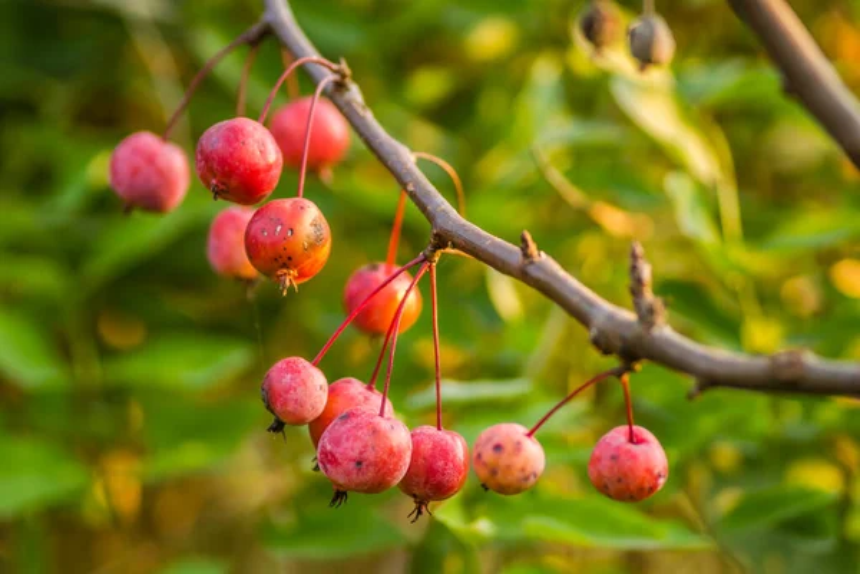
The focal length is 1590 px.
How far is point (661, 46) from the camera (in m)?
0.314
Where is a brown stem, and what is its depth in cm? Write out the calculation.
Position in the image: (208, 66)
Opposite edges: (162, 138), (263, 20)
Size in pixels = sqrt((263 - 162)^2 + (138 - 20)^2) = 155 px
Actual size: about 3.0 cm
Depth = focal length * actual size / size in pixels = 1590 * 3.0 / 155 = 30.8 cm
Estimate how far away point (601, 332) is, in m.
0.221
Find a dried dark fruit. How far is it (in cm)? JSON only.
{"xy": [651, 40], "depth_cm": 31.3}
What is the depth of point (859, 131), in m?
0.240
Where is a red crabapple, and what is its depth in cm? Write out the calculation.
Position in the image: (363, 452)
Opposite edges: (321, 469), (409, 434)
Size in pixels = sqrt((409 - 321)^2 + (469 - 434)^2) = 95 px
Actual size: about 1.6 cm
Depth = focal length * actual size / size in pixels = 1590 * 1.6 / 95 = 26.8 cm
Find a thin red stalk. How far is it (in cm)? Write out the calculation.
Position in the image: (436, 345)
Opposite edges: (432, 263), (439, 429)
Size in pixels = sqrt((439 - 432)^2 + (429 - 263)^2) = 166 px
Actual size: about 2.7 cm
Depth = focal length * actual size / size in pixels = 1590 * 2.7 / 166 = 25.9 cm
